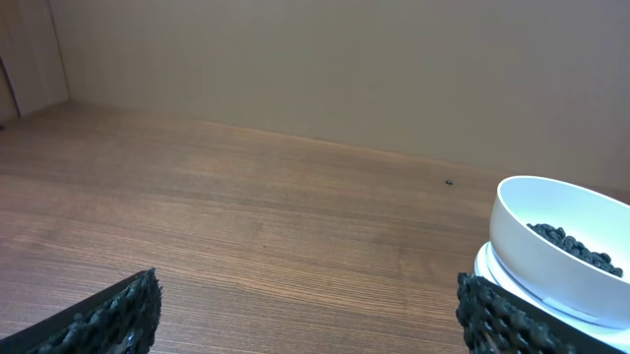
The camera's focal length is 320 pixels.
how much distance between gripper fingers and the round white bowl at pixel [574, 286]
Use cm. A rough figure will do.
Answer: 25
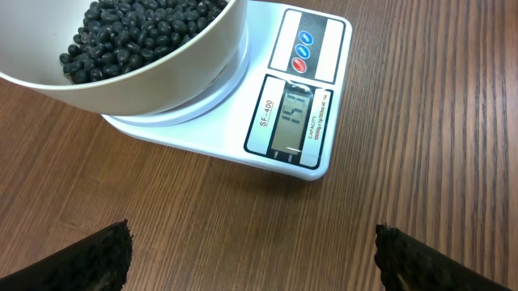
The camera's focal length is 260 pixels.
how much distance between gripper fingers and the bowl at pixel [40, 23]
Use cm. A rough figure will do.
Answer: 22
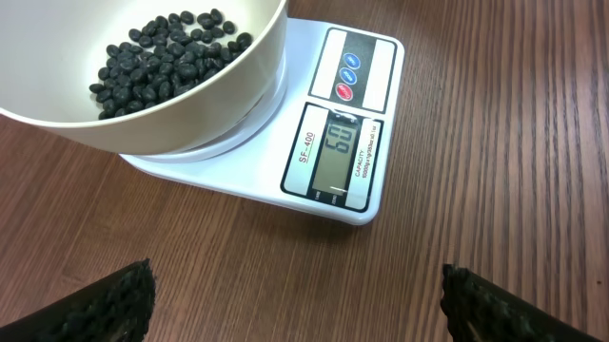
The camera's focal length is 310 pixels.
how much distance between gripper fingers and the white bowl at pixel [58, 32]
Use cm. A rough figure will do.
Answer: 22
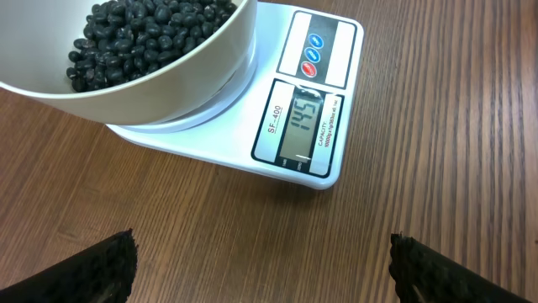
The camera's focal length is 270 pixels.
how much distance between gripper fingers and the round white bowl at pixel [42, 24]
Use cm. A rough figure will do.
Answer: 22
